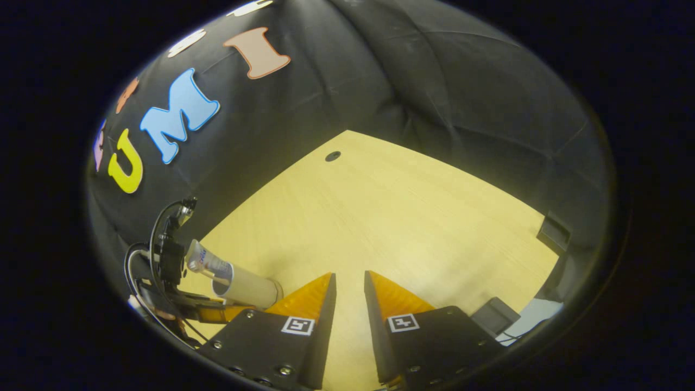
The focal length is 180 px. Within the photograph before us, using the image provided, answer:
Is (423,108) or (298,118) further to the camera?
(298,118)

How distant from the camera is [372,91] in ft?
1.715

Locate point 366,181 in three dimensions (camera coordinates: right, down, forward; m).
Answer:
(0.053, -0.080, 0.400)

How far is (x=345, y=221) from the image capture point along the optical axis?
348mm

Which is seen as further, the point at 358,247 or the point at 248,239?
the point at 248,239

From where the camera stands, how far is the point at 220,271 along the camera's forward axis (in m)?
0.200

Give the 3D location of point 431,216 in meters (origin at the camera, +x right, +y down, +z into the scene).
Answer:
(0.145, 0.007, 0.271)

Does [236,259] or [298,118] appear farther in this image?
[298,118]

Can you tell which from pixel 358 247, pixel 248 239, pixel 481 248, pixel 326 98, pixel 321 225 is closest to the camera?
pixel 481 248

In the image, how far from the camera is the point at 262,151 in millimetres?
564

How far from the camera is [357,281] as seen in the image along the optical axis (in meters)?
0.257

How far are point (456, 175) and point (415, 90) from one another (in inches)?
14.73

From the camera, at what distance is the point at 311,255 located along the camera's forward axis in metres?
0.325

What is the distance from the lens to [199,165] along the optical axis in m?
0.470

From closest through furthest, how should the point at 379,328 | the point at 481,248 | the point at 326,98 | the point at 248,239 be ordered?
the point at 379,328 < the point at 481,248 < the point at 248,239 < the point at 326,98

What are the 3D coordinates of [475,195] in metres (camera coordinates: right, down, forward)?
(0.233, -0.035, 0.252)

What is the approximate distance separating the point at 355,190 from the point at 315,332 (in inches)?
13.92

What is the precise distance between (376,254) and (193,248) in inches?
10.71

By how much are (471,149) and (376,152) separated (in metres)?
0.296

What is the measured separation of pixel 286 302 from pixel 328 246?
9.01 inches

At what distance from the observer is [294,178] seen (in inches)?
22.20

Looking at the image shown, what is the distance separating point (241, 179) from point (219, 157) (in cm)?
13.8

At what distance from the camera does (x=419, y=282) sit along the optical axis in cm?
21.1
